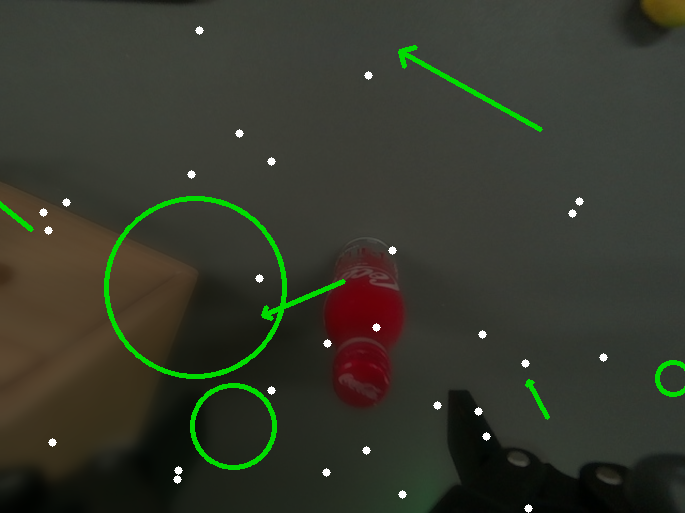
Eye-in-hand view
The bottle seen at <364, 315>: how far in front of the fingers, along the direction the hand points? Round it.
8 centimeters
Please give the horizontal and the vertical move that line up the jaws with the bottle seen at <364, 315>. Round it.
2 centimeters right; 1 centimeter up
